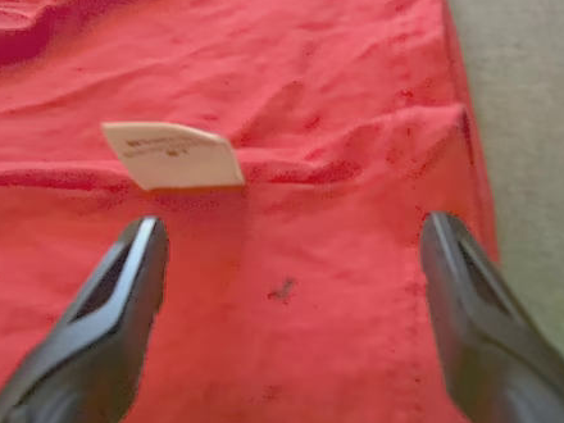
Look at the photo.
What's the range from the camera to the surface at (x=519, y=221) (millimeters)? approx. 156 millimeters
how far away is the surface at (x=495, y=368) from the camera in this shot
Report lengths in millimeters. approx. 82 millimeters
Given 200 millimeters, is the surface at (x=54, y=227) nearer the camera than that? yes
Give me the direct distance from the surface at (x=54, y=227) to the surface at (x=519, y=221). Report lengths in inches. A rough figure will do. approx. 5 inches
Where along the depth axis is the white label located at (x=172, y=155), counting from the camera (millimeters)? approx. 158 millimeters
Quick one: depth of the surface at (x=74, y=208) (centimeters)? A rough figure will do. approx. 17 centimeters
